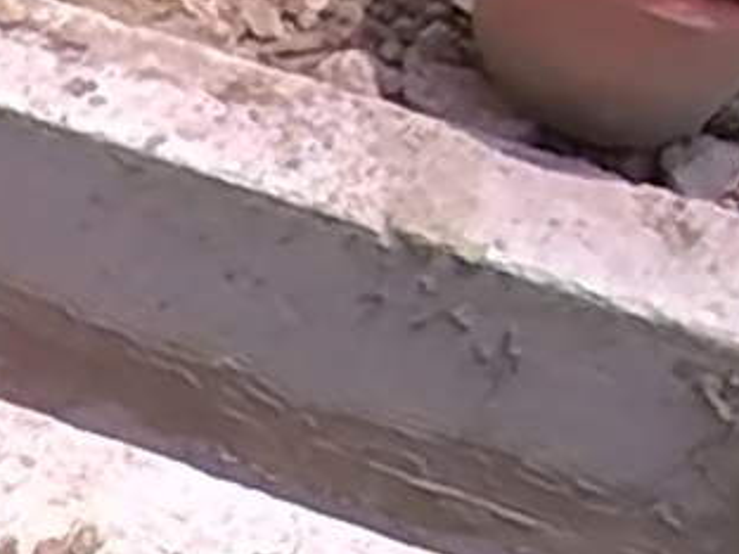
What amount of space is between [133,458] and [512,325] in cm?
25.8

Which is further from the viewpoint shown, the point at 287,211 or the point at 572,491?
the point at 572,491

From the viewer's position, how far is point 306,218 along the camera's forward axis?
89.5 cm

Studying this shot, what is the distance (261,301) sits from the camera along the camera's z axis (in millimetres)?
947

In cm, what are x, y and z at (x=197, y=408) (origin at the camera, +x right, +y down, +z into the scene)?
(-11.0, 8.4, 103.3)

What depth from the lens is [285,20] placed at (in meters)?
1.02

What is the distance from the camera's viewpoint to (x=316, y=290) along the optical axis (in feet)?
3.04

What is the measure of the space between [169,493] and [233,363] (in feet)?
0.87

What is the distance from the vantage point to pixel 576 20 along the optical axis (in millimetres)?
903

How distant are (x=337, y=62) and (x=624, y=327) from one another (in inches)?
9.73

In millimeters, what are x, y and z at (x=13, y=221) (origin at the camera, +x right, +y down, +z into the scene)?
(-215, -33, 960)

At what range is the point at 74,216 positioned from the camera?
941mm

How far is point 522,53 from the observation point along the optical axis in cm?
98.0

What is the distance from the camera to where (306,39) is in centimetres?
101.1

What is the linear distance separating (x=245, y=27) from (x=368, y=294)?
0.671 ft

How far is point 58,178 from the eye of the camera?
924 mm

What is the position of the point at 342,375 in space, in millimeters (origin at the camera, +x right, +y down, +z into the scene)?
(-17, 59, 975)

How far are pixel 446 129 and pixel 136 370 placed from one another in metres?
0.25

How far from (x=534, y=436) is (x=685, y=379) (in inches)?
4.45

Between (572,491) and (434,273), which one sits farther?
(572,491)
